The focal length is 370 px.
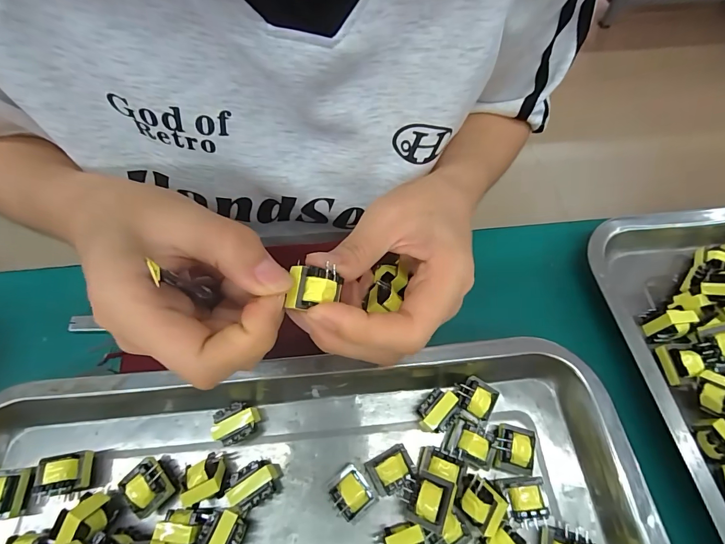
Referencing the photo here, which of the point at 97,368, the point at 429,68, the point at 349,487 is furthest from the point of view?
the point at 97,368

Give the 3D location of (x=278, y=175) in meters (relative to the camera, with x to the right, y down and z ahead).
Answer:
(-0.059, -0.067, 0.259)

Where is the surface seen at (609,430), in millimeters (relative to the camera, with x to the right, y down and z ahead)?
(144, 93, 219)

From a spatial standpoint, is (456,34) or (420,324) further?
(456,34)

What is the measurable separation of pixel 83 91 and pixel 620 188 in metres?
2.603

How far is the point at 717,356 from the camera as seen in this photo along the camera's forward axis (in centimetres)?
23.1

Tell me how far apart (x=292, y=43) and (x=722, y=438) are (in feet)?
1.074

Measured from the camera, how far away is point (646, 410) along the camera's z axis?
0.227 metres

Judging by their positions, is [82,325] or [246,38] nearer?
[246,38]

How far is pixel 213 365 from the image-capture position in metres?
0.140

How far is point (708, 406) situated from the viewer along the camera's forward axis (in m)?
0.224

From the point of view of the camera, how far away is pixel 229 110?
228 mm

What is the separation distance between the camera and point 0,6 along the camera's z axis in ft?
0.580

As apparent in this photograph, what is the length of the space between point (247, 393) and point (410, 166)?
190mm

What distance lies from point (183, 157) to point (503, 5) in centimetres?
21.0

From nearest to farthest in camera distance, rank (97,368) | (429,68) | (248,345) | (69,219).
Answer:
(248,345) → (69,219) → (429,68) → (97,368)

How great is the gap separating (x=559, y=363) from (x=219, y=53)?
277 mm

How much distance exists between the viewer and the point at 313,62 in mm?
205

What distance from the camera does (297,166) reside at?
262 millimetres

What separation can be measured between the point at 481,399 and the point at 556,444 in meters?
0.056

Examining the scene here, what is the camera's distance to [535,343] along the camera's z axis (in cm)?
24.1

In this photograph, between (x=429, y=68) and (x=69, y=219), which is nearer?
(x=69, y=219)

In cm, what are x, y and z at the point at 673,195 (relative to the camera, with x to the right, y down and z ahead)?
(158.0, -39.1, 190.4)
